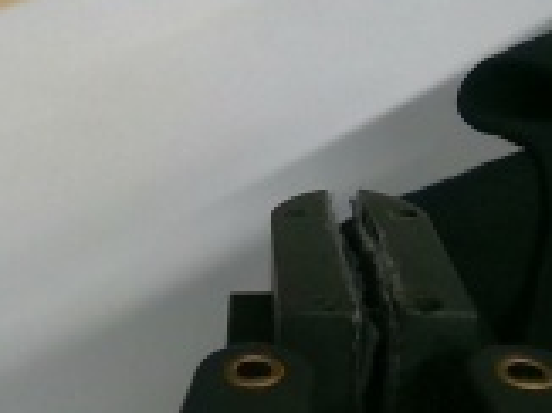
less depth (the spot at 367,353 vs the spot at 292,181): The spot at 367,353.
distance from camera to the spot at 49,89: 25.9 centimetres.
Distance (the spot at 414,133, the spot at 52,286): 13.8 centimetres.
line length the spot at 367,353 to the spot at 49,89: 20.5 centimetres.
